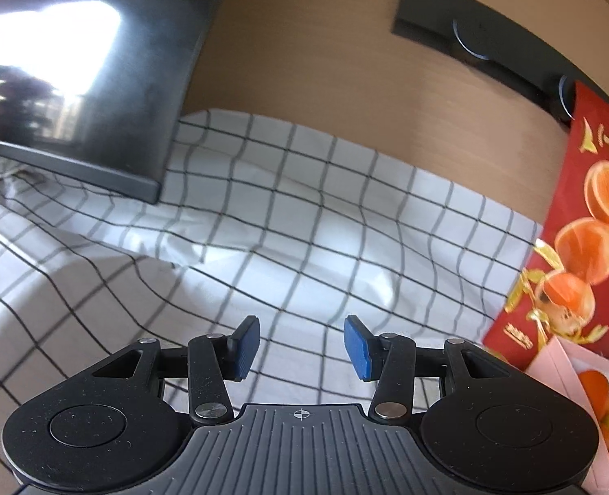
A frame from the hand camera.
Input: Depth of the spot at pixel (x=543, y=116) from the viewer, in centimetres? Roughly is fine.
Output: 27 cm from the camera.
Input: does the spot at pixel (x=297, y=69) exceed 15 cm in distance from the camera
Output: Yes
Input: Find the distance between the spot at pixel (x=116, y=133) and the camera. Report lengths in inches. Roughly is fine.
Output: Depth: 8 in.
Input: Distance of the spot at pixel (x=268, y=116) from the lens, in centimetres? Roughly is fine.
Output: Its depth is about 31 cm.
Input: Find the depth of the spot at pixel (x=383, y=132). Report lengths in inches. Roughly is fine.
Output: I'd say 12 in.
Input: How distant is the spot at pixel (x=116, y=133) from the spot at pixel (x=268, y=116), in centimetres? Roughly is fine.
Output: ~17 cm
